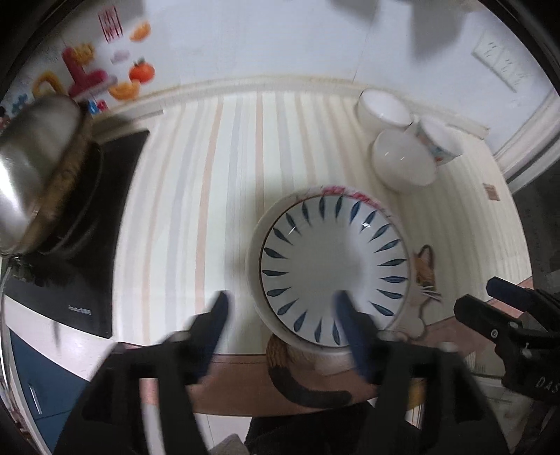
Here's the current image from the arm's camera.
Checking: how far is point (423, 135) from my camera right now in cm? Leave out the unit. 32.0
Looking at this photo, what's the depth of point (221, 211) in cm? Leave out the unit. 30.7
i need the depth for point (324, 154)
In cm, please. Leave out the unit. 35.4
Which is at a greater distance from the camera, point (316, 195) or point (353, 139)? point (353, 139)
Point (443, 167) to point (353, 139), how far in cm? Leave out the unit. 23.3
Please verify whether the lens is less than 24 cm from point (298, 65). no
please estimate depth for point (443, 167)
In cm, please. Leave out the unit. 37.6
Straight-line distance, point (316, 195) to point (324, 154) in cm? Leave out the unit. 12.6
